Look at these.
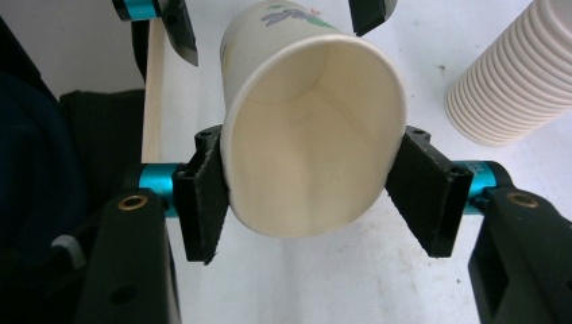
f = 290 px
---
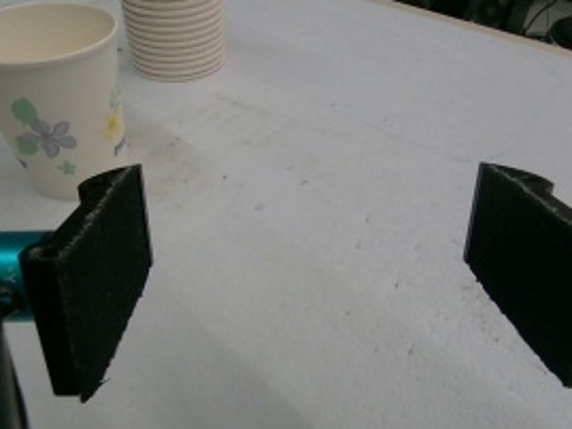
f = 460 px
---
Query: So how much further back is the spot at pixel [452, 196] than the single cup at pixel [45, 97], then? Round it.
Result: roughly 6 cm
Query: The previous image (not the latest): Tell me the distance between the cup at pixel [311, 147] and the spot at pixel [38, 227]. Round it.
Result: roughly 27 cm
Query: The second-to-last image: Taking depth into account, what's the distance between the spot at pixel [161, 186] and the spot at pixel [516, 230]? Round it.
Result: roughly 8 cm
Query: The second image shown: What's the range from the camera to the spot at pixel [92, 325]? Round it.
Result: roughly 8 cm
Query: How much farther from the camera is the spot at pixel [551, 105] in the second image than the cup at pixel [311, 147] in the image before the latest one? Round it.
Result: 20 cm
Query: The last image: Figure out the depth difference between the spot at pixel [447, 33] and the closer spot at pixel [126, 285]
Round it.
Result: roughly 32 cm
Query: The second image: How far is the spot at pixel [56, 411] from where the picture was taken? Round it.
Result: roughly 16 cm
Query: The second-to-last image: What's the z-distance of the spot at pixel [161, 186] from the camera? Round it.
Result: roughly 8 cm
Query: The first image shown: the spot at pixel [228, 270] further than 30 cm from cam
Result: no
